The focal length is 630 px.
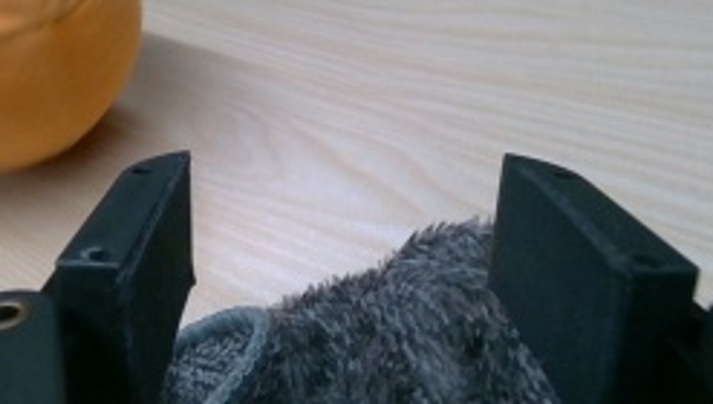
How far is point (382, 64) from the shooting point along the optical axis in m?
0.276

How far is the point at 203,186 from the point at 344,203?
0.055 m

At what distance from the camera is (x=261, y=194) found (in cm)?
22.7

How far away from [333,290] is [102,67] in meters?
0.127

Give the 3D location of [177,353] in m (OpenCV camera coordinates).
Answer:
(-0.042, 0.035, 0.146)

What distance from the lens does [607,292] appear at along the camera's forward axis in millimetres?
75

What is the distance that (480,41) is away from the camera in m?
0.281

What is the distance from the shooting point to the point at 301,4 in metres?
0.323

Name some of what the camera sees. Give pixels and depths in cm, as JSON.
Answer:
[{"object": "grey fluffy cloth", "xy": [394, 382], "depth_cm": 13.2}]

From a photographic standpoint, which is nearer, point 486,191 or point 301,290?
point 301,290

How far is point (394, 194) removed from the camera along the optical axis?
0.221 metres

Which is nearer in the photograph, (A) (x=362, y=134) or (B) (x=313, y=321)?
(B) (x=313, y=321)

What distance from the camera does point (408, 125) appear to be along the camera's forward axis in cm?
24.7

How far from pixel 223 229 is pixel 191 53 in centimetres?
12.3

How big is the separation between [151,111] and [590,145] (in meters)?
0.178

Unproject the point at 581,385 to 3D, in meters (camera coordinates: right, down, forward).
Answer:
(0.027, 0.022, 0.081)

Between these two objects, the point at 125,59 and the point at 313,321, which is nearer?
the point at 313,321

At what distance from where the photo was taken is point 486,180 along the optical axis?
22.3 cm
